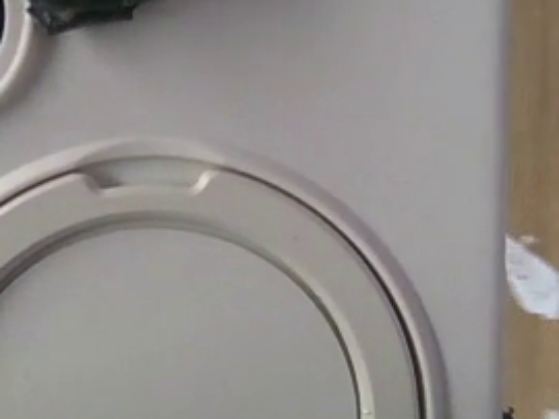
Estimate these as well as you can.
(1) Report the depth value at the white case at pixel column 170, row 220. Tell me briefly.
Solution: 81 mm from the camera.
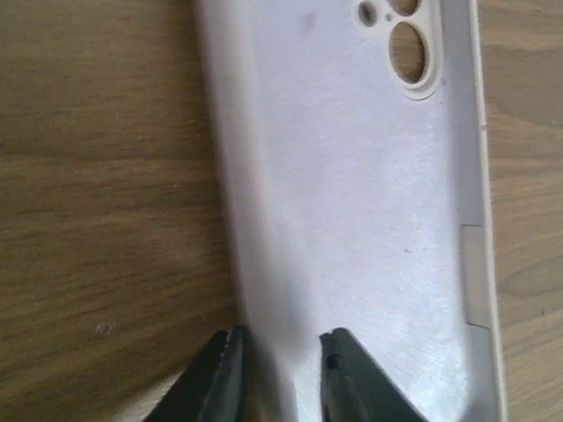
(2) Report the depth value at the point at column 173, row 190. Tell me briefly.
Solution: 95 mm from the camera.
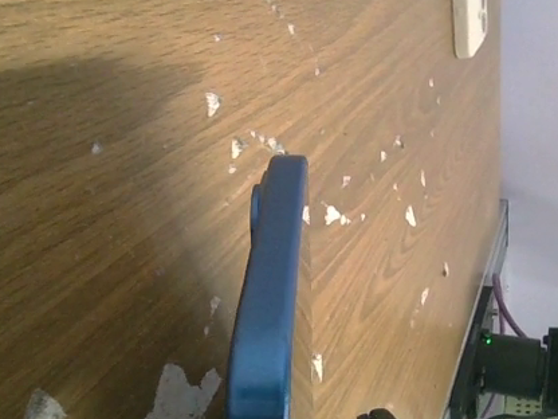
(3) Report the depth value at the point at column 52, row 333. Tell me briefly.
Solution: 97 mm from the camera.
